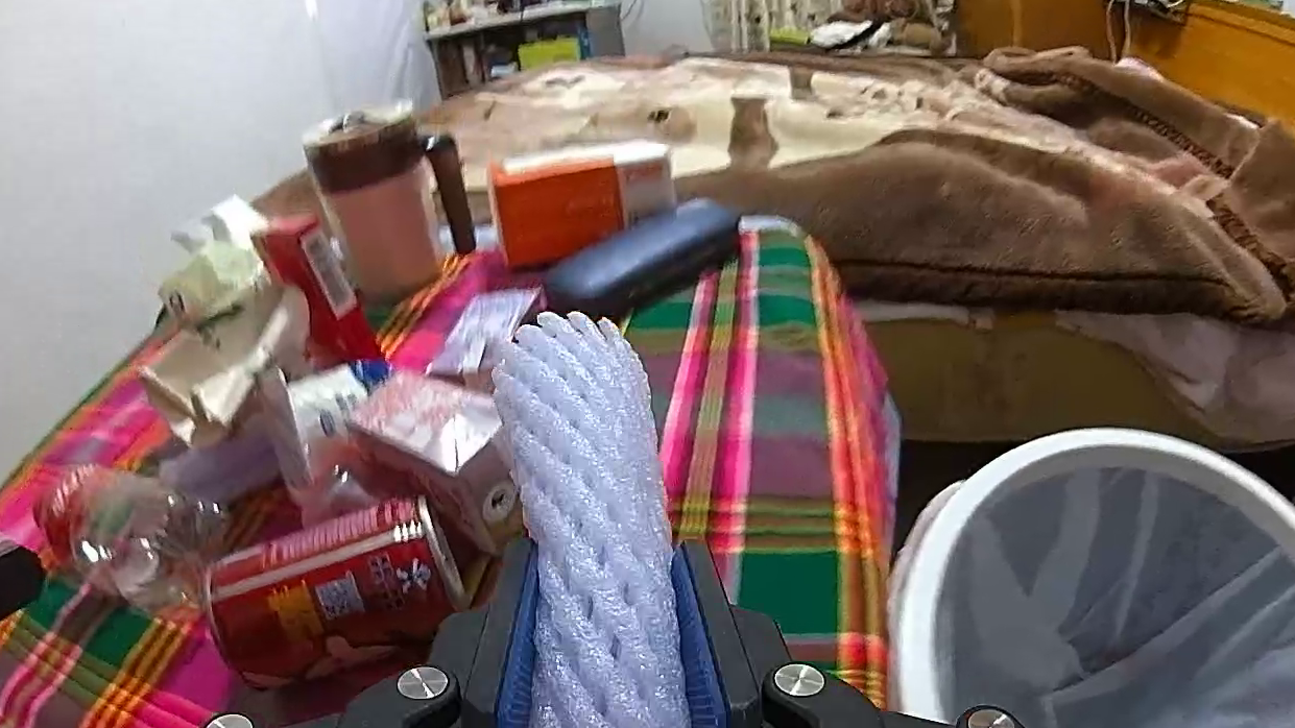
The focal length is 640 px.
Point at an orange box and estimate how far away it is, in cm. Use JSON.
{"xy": [564, 201], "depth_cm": 42.4}
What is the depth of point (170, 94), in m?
1.225
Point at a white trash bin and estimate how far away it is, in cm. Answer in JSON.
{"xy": [1114, 587], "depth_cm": 24.8}
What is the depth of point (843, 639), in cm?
18.8
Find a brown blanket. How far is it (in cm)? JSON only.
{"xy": [1057, 178], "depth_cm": 53.3}
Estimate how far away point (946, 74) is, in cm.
137.5
